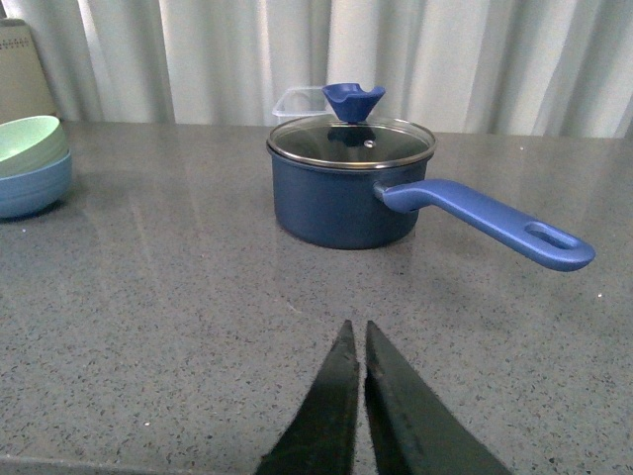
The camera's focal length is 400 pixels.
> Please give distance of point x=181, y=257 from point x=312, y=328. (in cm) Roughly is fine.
16 cm.
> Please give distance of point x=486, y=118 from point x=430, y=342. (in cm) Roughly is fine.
63 cm.
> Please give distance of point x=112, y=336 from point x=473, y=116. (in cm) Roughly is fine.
72 cm.
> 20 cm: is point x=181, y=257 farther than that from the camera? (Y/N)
Y.
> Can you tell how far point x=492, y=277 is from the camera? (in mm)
352 mm.
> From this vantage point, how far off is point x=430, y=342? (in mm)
283 mm.
